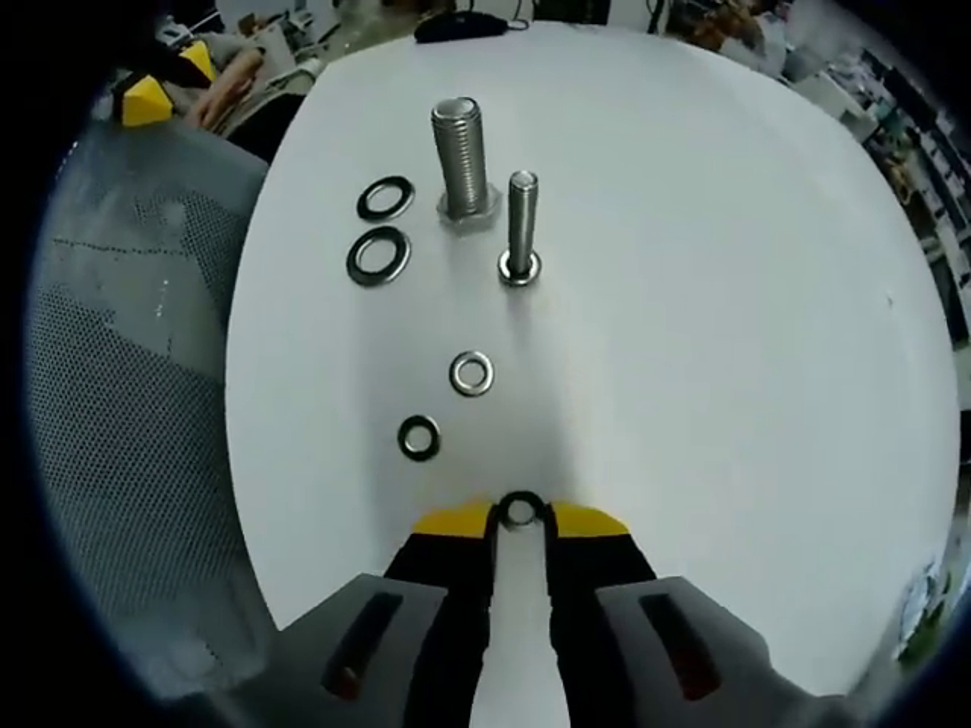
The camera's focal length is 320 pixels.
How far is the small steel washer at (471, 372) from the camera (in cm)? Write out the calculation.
Actual span ~ 2.0 cm
Opposite edges: (471, 351), (471, 396)
Span in pixels = 396 - 351 = 45 px
Distance = focal length * actual span / span in pixels = 320 * 2.0 / 45 = 14.2 cm
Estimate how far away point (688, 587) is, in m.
0.053
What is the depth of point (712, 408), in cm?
13.9
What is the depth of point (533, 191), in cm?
9.2
